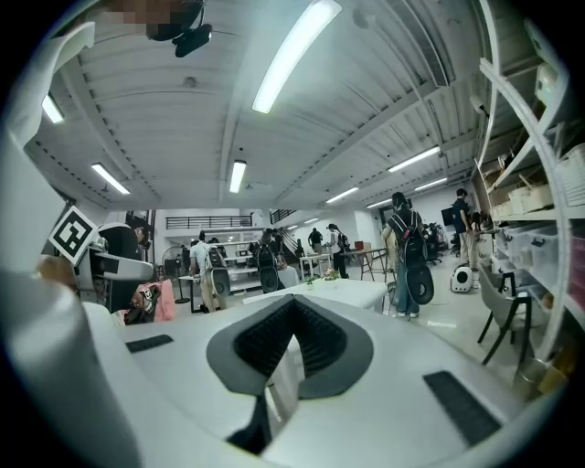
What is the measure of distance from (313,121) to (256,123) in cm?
87.5

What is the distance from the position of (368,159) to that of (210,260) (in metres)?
3.910

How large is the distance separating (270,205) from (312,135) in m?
3.083

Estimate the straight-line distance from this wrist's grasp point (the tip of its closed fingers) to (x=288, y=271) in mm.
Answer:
2979

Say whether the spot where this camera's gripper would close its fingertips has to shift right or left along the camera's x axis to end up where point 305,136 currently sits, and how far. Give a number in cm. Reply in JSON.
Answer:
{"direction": "right", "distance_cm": 19.8}

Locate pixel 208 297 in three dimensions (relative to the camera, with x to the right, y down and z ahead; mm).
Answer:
(-1343, 1071, 1828)

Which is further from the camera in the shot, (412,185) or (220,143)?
(412,185)

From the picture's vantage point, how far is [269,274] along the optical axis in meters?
2.199

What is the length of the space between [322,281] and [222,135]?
246.6 centimetres

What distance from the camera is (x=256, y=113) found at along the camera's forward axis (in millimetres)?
1545

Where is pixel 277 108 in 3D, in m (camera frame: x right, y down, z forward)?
(-0.235, -1.638, 1.511)

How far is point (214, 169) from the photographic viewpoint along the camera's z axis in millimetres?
2623

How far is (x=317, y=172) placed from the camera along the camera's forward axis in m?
3.026

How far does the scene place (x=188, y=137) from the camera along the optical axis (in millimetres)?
1617

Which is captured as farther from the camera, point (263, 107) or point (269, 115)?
point (269, 115)

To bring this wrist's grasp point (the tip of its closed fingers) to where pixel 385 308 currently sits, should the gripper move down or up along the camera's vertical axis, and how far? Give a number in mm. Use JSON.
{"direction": "down", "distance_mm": 1191}

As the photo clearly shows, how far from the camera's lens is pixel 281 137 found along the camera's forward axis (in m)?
2.104

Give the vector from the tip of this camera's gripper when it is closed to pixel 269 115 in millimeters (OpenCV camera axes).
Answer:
(-354, -1657, 1504)

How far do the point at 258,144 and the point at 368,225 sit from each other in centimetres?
462.3

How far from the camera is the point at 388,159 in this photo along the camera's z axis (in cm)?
287.5

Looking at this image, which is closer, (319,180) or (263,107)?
(263,107)

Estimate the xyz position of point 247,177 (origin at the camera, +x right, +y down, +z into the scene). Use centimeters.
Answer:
(-119.6, -129.6, 326.0)

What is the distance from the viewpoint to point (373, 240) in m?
4.868

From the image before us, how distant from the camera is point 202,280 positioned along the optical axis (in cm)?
184.8

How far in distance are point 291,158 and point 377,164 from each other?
2.322 meters

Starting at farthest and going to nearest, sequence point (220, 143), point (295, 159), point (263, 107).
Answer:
1. point (295, 159)
2. point (220, 143)
3. point (263, 107)

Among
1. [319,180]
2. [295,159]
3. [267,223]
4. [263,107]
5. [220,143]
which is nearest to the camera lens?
[263,107]
